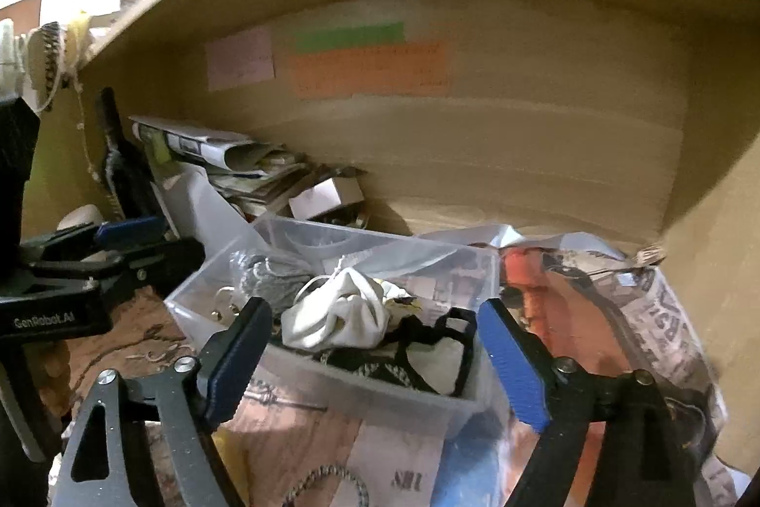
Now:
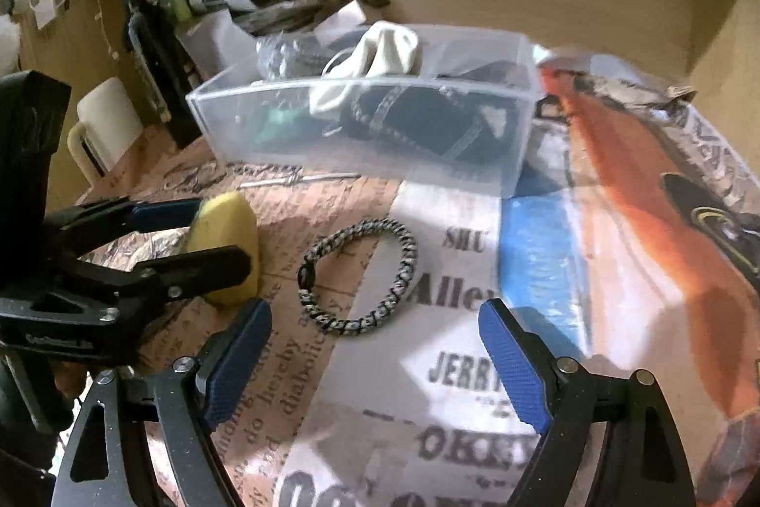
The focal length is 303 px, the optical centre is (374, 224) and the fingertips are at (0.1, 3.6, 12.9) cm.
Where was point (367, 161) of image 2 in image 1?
[334, 394]
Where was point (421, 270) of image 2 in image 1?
[372, 506]
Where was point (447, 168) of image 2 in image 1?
[403, 408]
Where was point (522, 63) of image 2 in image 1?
[487, 280]
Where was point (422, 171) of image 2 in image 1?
[380, 410]
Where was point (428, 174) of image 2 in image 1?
[385, 413]
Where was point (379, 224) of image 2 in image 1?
[341, 472]
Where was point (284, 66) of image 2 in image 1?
[257, 288]
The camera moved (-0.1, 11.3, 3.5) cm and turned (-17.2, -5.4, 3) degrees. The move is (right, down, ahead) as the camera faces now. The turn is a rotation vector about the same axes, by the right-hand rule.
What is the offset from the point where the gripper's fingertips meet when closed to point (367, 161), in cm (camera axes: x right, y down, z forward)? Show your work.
Same point in image 1: (334, 394)
Lens distortion: too large to triangulate
Depth ≈ 19.7 cm
Right of the camera = (x - centre x) * depth / focal length = (367 - 374) * 19.7 / 303 = -0.5 cm
Down from the camera = (y - centre y) * depth / focal length = (161 - 224) * 19.7 / 303 = -4.1 cm
Offset = (right, down, depth) - fingertips = (-0.5, -4.1, 19.7) - (0.1, 3.6, 12.9) = (-0.6, -7.7, 6.8) cm
Between the fingers? no
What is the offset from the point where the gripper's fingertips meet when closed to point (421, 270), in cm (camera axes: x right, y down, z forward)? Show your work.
Same point in image 1: (372, 506)
Lens distortion: too large to triangulate
Depth ≈ 14.5 cm
Right of the camera = (x - centre x) * depth / focal length = (421 - 374) * 14.5 / 303 = 2.2 cm
Down from the camera = (y - centre y) * depth / focal length = (270 - 224) * 14.5 / 303 = 2.2 cm
Offset = (right, down, depth) - fingertips = (2.2, 2.2, 14.5) - (0.1, 3.6, 12.9) = (2.1, -1.4, 1.6) cm
Between the fingers? no
